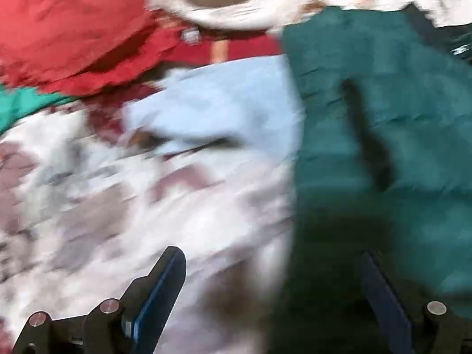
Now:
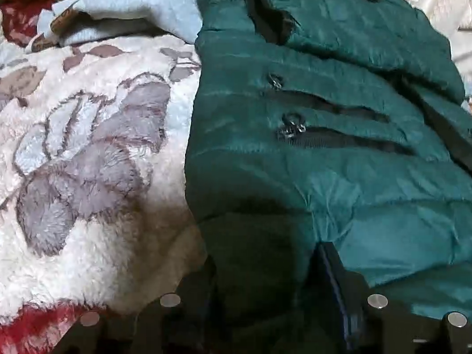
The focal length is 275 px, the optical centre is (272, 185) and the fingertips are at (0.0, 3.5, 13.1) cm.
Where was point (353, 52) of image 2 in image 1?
out of view
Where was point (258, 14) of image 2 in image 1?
[358, 135]
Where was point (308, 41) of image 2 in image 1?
[419, 182]
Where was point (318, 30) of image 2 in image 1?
[431, 165]
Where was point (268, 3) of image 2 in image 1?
[369, 122]
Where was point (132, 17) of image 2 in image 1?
[213, 138]
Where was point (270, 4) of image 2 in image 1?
[372, 124]
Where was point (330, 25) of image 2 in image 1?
[446, 142]
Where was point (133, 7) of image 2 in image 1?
[212, 131]
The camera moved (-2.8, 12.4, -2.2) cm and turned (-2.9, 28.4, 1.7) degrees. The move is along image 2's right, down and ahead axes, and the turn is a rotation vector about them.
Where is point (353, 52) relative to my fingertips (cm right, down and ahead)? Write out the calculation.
Match in image 1: out of view, so can't triangulate
Depth by eye ≈ 25.8 cm
Right of the camera ≈ 8.5 cm
Down from the camera ≈ -14.0 cm
From the fingertips = (right, down, depth) − fingertips = (8.5, -14.0, 25.8) − (0.0, 3.5, 13.1) = (8.5, -17.5, 12.7) cm
Between the fingers? no
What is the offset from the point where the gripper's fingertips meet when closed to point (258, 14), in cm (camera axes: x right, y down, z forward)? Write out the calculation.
Match in image 1: (358, 135)
Lens distortion: too large to triangulate
Depth by eye ≈ 25.1 cm
Right of the camera ≈ -1.5 cm
Down from the camera ≈ -18.1 cm
From the fingertips = (right, down, depth) − fingertips = (-1.5, -18.1, 25.1) − (0.0, 3.5, 13.1) = (-1.5, -21.6, 12.0) cm
Between the fingers? no
